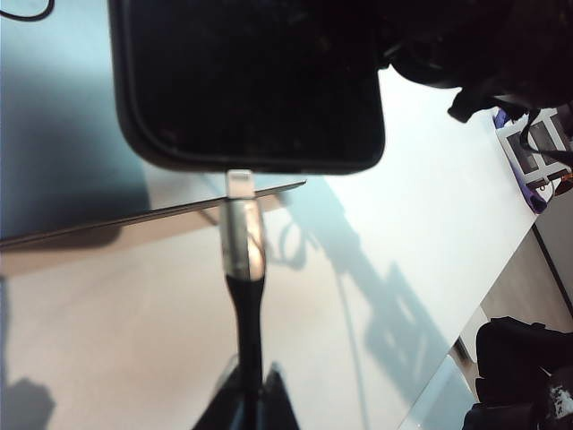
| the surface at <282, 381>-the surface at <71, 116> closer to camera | The surface at <71, 116>. |
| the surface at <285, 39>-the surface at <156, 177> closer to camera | The surface at <285, 39>. |
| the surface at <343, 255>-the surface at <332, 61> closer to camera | The surface at <332, 61>. |
